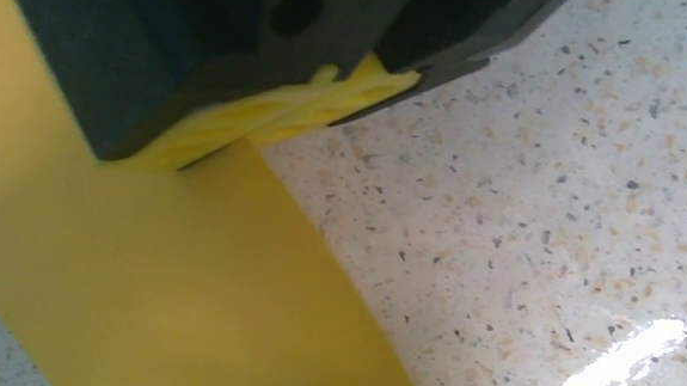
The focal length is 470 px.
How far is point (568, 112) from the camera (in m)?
0.124
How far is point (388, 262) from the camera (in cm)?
12.6
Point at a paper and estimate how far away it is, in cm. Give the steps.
Position in the image: (165, 295)
Opposite edges: (38, 364), (278, 182)
Apparent size = √((278 - 38)² + (364 - 182)²) = 301 px
Actual size ≈ 8.7 cm
Distance = focal length · actual size / apparent size = 470 · 8.7 / 301 = 13.6 cm
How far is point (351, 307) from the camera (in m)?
0.125
